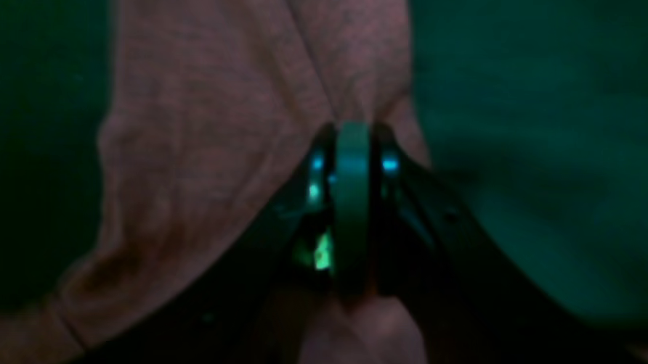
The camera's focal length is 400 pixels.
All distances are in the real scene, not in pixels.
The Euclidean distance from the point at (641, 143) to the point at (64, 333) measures 0.203 meters.
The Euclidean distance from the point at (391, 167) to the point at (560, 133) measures 0.071 meters.
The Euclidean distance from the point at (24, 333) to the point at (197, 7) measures 0.127 meters.
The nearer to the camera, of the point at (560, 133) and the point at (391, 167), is the point at (391, 167).
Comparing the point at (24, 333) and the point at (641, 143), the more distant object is the point at (24, 333).
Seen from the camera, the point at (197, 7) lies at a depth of 0.136 meters.
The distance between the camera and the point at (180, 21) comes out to 0.137 meters.
